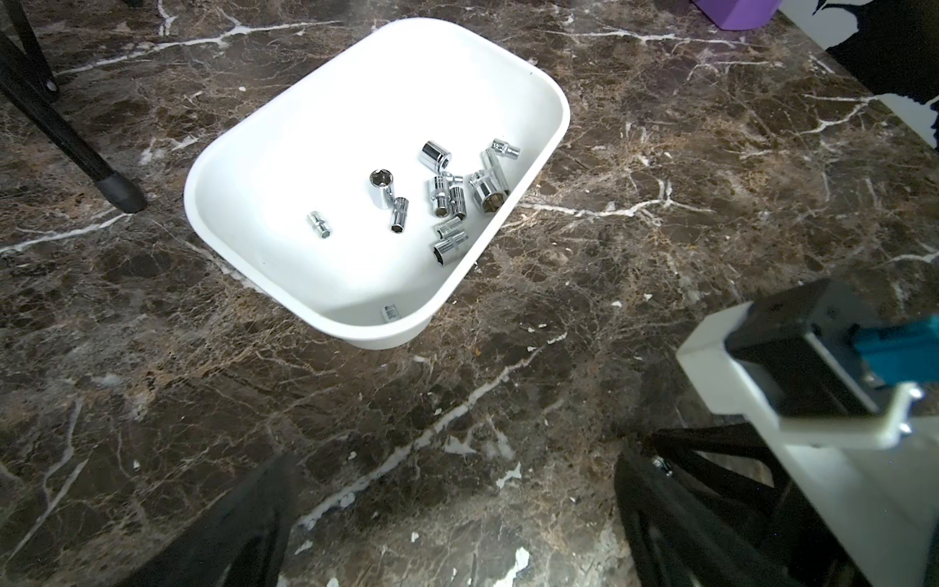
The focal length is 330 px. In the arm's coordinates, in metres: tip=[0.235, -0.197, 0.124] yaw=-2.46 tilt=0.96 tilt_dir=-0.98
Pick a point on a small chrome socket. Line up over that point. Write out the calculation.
Small chrome socket: at (435, 155)
Where the gripper would land: (437, 470)
Offset right in the image ≈ -0.010 m
Offset up in the image ≈ 0.218 m
Image right, in the arm's axes = (cos(yaw), sin(yaw)) = (cos(-2.46), sin(-2.46)) = (-0.777, -0.630)
Image up, in the arm's axes = (-sin(yaw), cos(yaw)) = (0.630, -0.777)
Move = offset right × image right + offset up × image up = -0.010 × (-0.777, -0.630) + 0.218 × (0.630, -0.777) = (0.145, -0.163) m
Target = tip + move = (0.235, -0.197) + (0.145, -0.163) = (0.380, -0.360) m
Length of the move = √(0.145² + (-0.163)²) = 0.218 m
Already lined up (within 0.02 m)? 0.218 ≥ 0.02, so no
